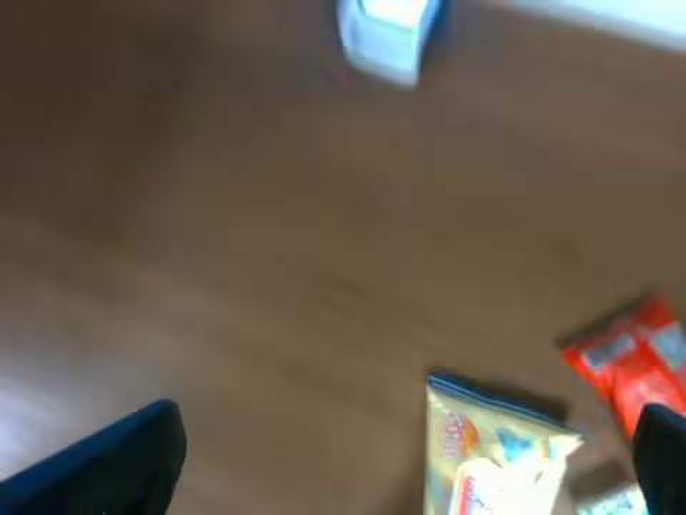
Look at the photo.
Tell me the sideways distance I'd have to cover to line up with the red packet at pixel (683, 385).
Probably 22.3 centimeters right.

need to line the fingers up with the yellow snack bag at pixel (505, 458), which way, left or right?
Right, that's it.

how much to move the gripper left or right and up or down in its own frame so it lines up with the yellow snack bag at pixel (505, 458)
Shift 7.5 centimeters right and 22.4 centimeters down.

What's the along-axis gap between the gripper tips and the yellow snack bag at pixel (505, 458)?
About 19.2 centimeters, forward only.

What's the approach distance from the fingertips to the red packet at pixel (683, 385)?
22.6 centimeters.

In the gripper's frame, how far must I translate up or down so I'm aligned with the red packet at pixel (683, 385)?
Move 18.0 centimeters down.

